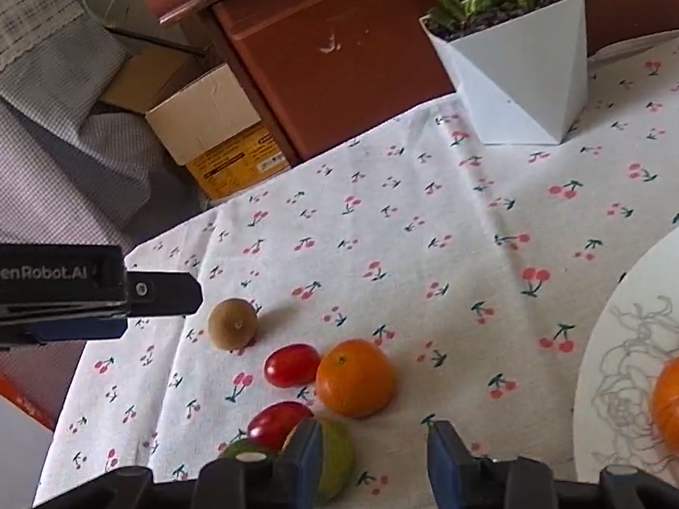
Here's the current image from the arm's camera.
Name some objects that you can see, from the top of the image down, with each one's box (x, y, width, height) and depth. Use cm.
1. cardboard box: [146, 66, 143, 133], 51.5 cm
2. brown kiwi fruit: [208, 298, 50, 53], 28.0 cm
3. red cherry tomato: [264, 344, 57, 44], 24.9 cm
4. red cherry tomato: [248, 401, 65, 50], 22.1 cm
5. green round fruit: [316, 417, 39, 86], 19.9 cm

